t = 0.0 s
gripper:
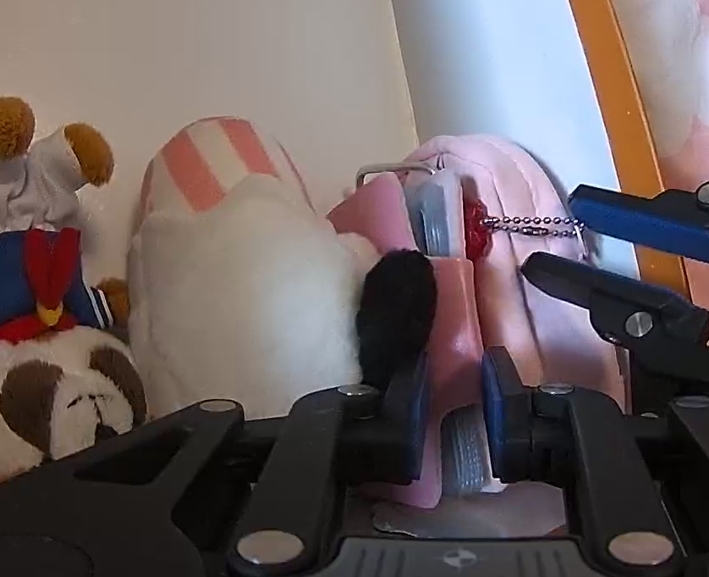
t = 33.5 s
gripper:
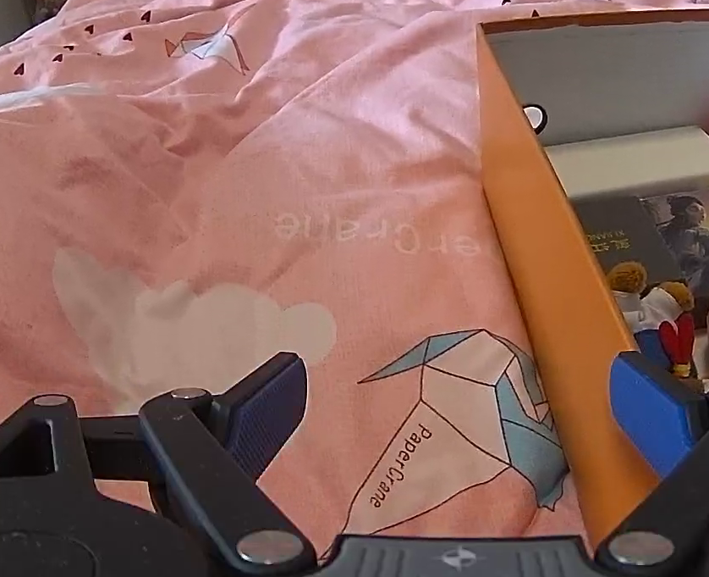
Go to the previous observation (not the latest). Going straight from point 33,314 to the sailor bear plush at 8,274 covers 1.2 cm.
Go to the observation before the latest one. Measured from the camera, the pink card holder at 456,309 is 16.9 cm away.
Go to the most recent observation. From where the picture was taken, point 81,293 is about 29.2 cm away.
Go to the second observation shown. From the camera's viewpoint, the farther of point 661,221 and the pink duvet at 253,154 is the pink duvet at 253,154.
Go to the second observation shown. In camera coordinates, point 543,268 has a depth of 24.4 cm.
